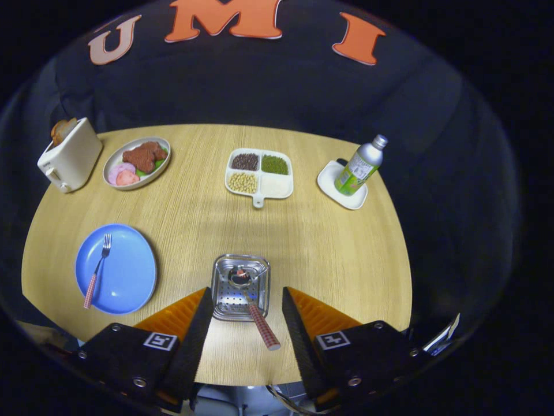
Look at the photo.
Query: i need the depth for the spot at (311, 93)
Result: The distance between the lens and the spot at (311, 93) is 497 mm.
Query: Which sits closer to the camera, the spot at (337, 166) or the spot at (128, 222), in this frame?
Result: Between the spot at (337, 166) and the spot at (128, 222), the lens is nearest to the spot at (128, 222).
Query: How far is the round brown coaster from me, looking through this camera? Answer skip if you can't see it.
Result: skip
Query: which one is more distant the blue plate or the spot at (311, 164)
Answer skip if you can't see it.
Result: Between the spot at (311, 164) and the blue plate, the one that lies farther from the camera is the spot at (311, 164).
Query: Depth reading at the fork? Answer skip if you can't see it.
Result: The range from the camera to the fork is 220 mm.
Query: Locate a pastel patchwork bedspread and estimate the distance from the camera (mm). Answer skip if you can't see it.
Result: skip
